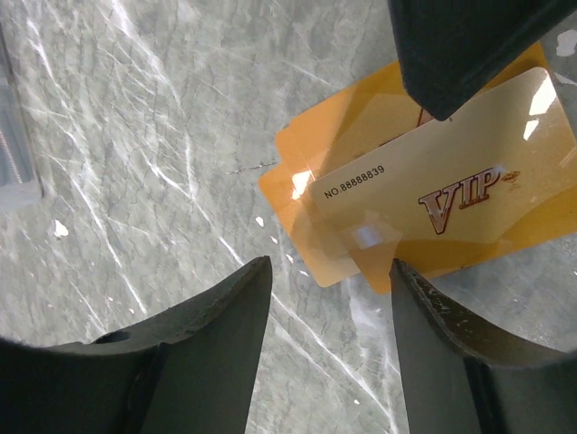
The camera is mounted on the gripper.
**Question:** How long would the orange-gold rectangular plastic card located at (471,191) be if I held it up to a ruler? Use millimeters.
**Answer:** In real life, the orange-gold rectangular plastic card located at (471,191) is about 86 millimetres long.

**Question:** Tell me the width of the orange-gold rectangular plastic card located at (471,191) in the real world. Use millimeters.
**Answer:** The real-world width of the orange-gold rectangular plastic card located at (471,191) is close to 51 millimetres.

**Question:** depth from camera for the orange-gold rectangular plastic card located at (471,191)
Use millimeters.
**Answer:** From the lens, the orange-gold rectangular plastic card located at (471,191) is about 130 millimetres away.

